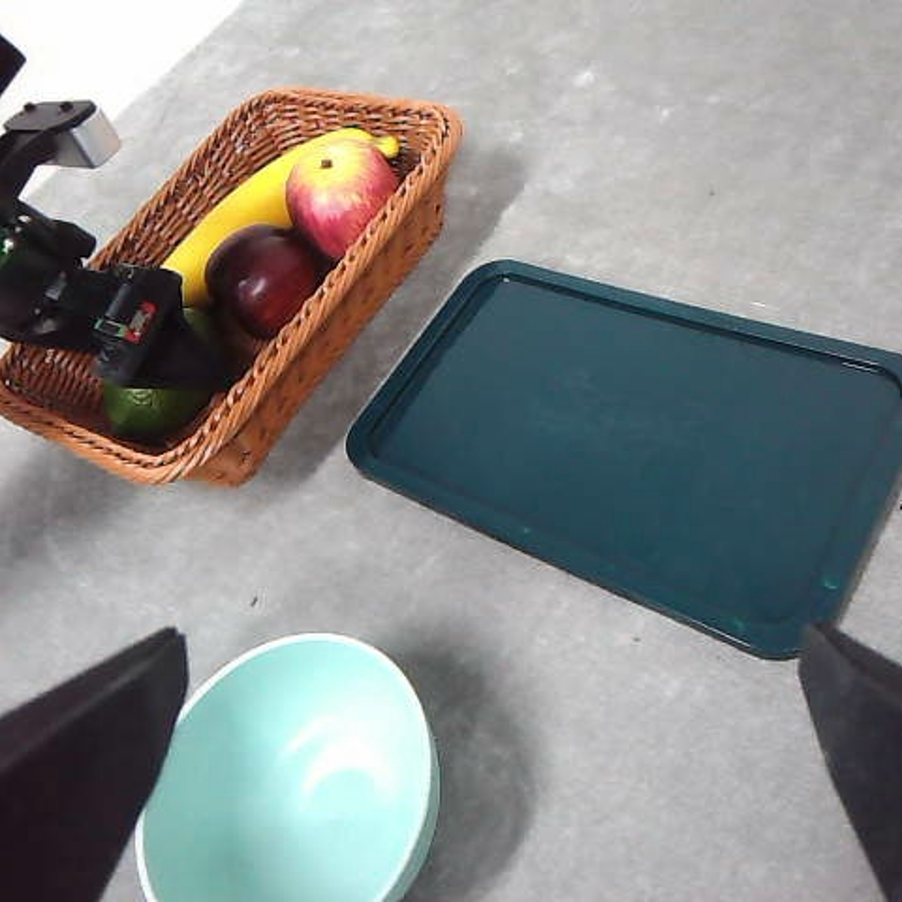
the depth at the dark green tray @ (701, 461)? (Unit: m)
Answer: 0.406 m
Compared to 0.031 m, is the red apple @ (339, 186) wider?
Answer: yes
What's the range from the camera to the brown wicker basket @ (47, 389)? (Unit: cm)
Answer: 53.2 cm
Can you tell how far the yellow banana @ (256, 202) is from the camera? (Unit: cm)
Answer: 55.6 cm
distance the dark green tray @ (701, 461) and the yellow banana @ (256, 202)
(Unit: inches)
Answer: 13.4 in
